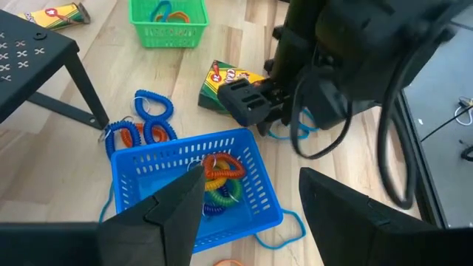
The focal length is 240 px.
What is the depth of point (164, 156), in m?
0.270
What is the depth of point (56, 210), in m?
0.253
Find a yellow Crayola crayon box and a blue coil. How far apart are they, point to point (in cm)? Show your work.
Yellow Crayola crayon box: pixel (224, 73), depth ≈ 35.8 cm
Blue coil: pixel (142, 93), depth ≈ 33.1 cm
Difference in the image plane ≈ 11.7 cm
Depth difference = 35.8 - 33.1 = 2.7 cm
Straight-line distance = √(difference in the image plane² + depth difference²) = √(11.7² + 2.7²) = 12.0 cm
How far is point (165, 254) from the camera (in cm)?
6.2
